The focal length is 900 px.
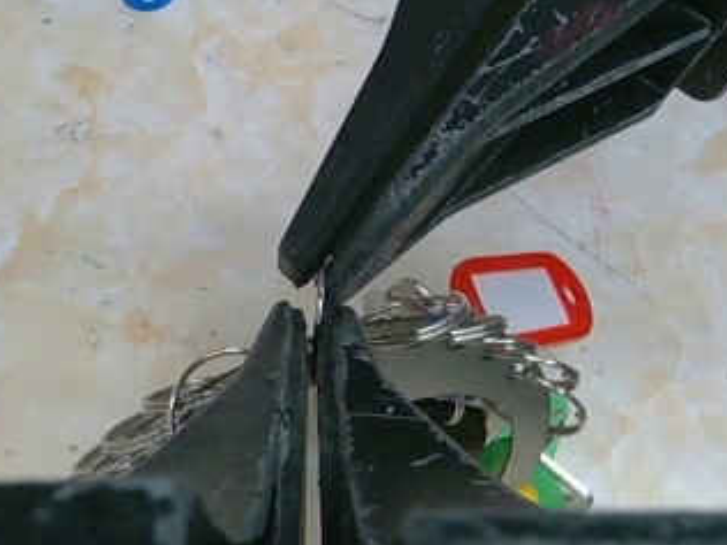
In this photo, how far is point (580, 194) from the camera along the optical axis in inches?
12.31

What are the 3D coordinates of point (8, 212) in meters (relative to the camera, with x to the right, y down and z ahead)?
(-0.119, -0.020, 0.294)

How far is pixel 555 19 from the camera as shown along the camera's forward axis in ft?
0.388

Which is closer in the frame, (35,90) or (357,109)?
(357,109)

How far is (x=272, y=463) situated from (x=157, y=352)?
0.190 m

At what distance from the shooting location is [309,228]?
5.53 inches

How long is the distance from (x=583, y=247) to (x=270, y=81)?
0.129 metres

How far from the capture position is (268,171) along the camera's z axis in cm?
31.1

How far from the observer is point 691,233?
30.6cm

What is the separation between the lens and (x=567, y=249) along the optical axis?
0.300 metres

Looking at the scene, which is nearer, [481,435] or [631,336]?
[481,435]

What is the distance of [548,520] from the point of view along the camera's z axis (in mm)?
35

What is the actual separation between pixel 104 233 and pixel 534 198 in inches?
5.73

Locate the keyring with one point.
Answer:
(484,364)

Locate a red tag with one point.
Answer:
(518, 295)

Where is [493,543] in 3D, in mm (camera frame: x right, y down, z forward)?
(5, 10, 34)

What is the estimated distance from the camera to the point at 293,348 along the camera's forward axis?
0.125 meters

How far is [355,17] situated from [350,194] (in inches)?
9.36

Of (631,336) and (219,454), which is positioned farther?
(631,336)
